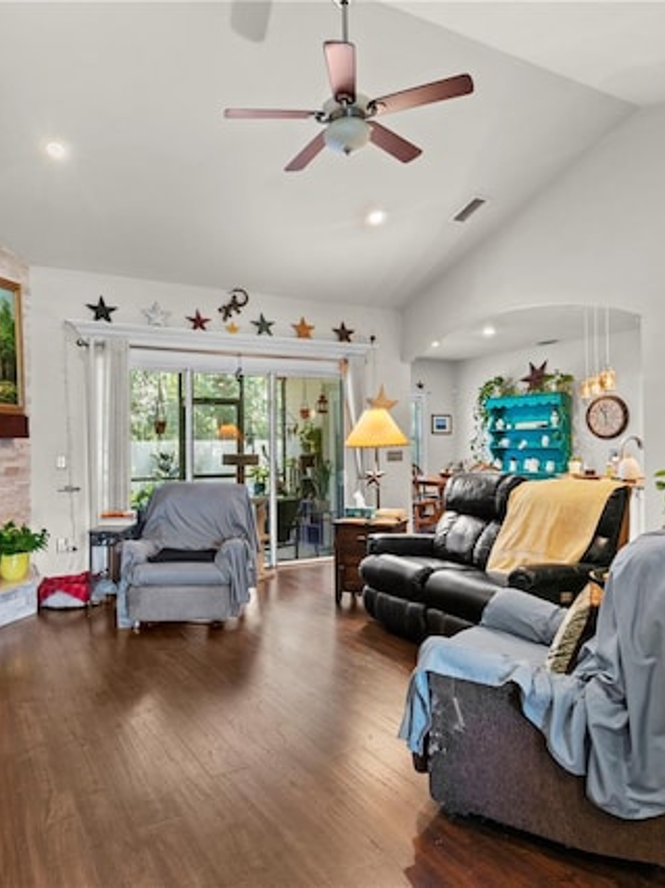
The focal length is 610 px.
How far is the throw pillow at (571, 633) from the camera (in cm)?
207.6
